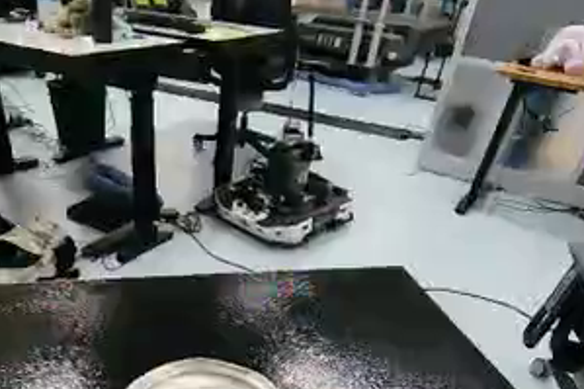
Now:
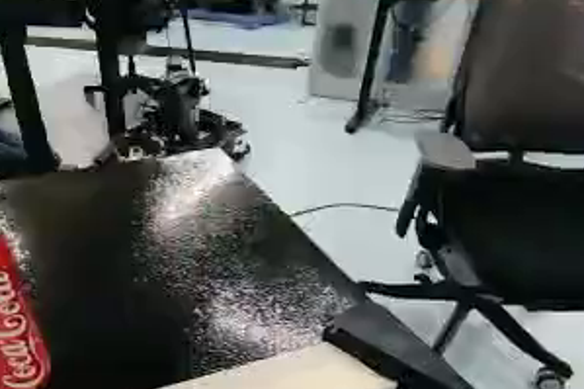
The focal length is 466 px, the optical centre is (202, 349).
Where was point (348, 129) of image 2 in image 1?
[458, 210]
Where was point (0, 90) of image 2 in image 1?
[118, 130]
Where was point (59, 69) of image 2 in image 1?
[174, 115]
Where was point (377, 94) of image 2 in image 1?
[493, 178]
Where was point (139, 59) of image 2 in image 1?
[252, 115]
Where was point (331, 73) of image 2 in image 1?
[444, 150]
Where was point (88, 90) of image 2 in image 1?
[198, 138]
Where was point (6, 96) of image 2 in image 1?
[122, 136]
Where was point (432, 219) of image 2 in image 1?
[574, 338]
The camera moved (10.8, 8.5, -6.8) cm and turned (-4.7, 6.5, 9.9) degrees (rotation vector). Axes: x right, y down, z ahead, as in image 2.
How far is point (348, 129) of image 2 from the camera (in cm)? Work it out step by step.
Same point in image 1: (458, 210)
Lens distortion: small
With the camera's turn undone = (458, 210) rotated by (4.7, -6.5, -9.9) degrees = (370, 139)
Disparity in x = 370 - 348 = 22 px
Pixels from centre = 370 - 202 = 168 px
Depth = (focal length * move right - pixels from centre * move ahead) / disparity = (466 * 10.8 - 168 * (-6.8)) / 22 = (5032.8 - (-1142.4)) / 22 = 6175.2 / 22 = 280.7 cm
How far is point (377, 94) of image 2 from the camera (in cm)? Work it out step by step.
Same point in image 1: (493, 178)
Lens distortion: small
With the camera's turn undone = (493, 178) rotated by (4.7, -6.5, -9.9) degrees = (398, 102)
Disparity in x = 398 - 377 = 21 px
Pixels from centre = 398 - 202 = 196 px
Depth = (focal length * move right - pixels from centre * move ahead) / disparity = (466 * 10.8 - 196 * (-6.8)) / 21 = (5032.8 - (-1332.8)) / 21 = 6365.6 / 21 = 303.1 cm
